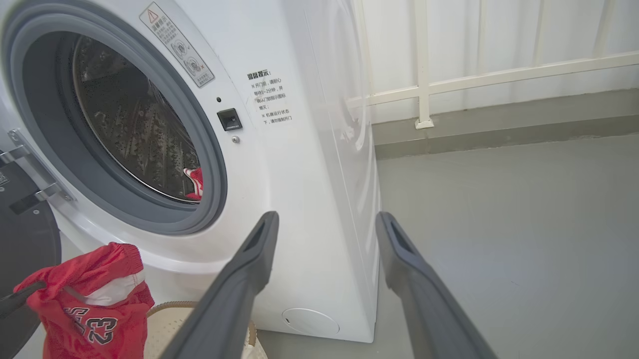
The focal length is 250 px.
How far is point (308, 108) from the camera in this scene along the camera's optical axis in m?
0.204

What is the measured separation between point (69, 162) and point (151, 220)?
0.153 metres

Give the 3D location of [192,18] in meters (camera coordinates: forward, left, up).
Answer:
(0.185, 0.096, 0.124)

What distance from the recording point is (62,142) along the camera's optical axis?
366mm

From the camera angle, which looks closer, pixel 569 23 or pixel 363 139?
pixel 363 139

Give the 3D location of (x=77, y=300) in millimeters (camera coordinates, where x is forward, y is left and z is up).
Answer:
(266, 272, -138)

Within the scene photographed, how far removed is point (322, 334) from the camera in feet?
1.417

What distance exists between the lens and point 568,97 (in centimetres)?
83.7

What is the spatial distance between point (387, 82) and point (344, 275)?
2.518ft

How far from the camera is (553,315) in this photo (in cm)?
39.5

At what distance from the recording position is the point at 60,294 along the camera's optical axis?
25.6 centimetres

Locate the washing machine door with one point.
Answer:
(20, 249)

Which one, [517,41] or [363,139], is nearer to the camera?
[363,139]

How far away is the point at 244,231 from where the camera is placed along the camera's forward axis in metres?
0.340

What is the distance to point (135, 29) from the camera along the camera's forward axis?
22.2 centimetres

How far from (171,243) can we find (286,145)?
0.316 metres

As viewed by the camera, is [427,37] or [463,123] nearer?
[427,37]

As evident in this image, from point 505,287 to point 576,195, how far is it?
1.128 feet
